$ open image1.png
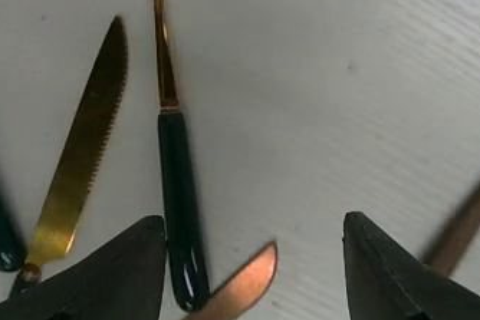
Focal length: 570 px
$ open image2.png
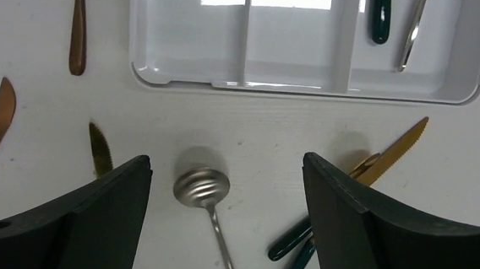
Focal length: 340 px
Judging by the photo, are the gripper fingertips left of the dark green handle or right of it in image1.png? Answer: right
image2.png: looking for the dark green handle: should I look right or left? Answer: right
